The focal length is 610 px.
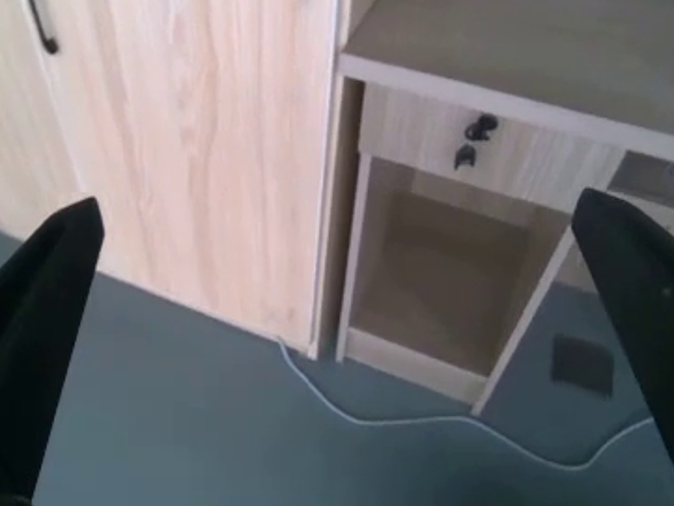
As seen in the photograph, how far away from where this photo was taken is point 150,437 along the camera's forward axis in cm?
105.9

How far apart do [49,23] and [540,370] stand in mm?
1036

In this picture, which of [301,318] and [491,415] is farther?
[491,415]

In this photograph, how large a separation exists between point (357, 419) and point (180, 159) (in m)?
0.570

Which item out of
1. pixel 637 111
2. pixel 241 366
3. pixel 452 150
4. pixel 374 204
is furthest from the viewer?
pixel 241 366

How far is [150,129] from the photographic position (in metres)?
0.854

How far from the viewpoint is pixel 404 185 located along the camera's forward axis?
1.236 m

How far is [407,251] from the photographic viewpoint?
1.225m

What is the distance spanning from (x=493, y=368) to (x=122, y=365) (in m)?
0.670

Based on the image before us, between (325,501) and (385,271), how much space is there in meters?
0.424

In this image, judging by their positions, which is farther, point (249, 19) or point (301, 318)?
point (301, 318)

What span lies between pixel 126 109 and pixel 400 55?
1.312ft

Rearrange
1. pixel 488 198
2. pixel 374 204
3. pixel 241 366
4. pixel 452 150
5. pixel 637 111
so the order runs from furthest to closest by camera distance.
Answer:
1. pixel 488 198
2. pixel 241 366
3. pixel 374 204
4. pixel 452 150
5. pixel 637 111

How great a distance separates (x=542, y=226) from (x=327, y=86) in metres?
0.460

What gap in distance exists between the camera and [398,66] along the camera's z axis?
26.81 inches

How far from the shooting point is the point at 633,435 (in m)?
1.168

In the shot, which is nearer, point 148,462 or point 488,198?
point 148,462

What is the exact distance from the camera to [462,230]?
1.263 meters

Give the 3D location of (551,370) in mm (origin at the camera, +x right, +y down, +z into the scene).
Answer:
(405, 225, 1226)

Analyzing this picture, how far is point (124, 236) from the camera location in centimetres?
106.3

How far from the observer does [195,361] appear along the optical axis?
1158 mm

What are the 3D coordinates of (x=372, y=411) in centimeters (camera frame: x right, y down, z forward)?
(6.0, 29.0, 114.1)

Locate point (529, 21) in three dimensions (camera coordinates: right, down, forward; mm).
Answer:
(229, -280, 760)
